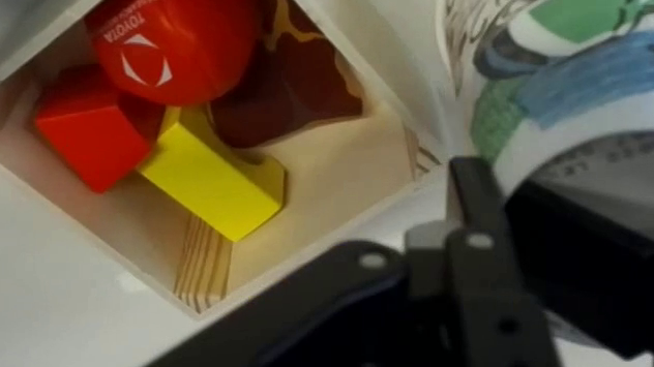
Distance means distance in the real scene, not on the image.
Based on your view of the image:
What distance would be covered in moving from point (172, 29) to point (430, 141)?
103 millimetres

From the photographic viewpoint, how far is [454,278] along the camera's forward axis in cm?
11.6

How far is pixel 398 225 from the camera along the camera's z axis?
390 mm

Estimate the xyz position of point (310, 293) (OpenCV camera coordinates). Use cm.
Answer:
(-0.2, 1.6, 11.3)

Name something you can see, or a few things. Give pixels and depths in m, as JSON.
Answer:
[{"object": "top cup", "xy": [601, 29], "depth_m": 0.158}]

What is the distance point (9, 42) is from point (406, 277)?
220 millimetres

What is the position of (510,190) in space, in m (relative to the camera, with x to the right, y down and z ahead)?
(0.037, 0.001, 0.152)

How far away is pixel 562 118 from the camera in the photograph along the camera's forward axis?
0.486 feet

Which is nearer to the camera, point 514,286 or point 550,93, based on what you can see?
point 514,286

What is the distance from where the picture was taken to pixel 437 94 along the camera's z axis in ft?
1.085

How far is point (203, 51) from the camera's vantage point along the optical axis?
0.268 m

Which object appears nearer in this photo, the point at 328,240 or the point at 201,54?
the point at 201,54

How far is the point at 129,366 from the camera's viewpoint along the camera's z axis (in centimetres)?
44.9

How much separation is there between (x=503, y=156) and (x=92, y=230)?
0.197m

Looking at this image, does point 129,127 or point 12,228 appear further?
point 12,228

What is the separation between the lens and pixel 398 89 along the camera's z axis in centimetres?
27.2

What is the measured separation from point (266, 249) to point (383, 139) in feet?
0.237

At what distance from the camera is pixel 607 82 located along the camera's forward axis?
0.148 m
